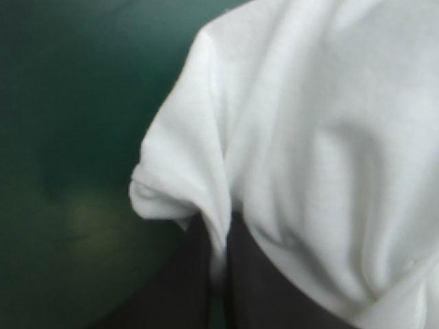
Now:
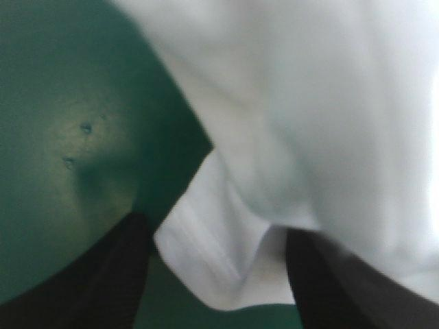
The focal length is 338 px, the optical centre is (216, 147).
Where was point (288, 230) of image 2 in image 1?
on the gripper
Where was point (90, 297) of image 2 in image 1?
on the gripper
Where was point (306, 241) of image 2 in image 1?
on the gripper
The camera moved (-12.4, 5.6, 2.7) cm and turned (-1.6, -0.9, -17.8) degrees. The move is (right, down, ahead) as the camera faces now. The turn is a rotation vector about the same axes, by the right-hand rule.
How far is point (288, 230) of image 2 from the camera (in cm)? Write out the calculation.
Match in image 1: it moves with the camera, so can't triangulate
Depth: about 11.4 cm
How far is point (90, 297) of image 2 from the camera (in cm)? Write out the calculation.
Match in image 1: it moves with the camera, so can't triangulate
Depth: about 7.0 cm
